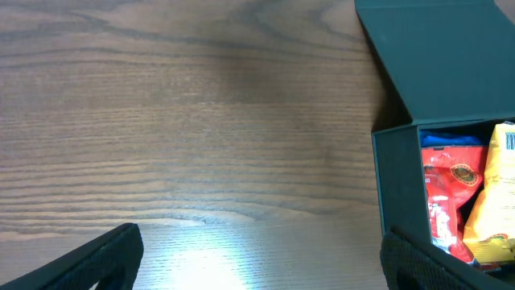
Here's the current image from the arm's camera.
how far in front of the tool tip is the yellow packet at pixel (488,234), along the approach Roughly 0.140 metres.
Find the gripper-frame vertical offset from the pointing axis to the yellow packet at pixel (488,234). Shift 0.139 metres down.
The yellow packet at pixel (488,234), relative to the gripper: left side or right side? Should be right.
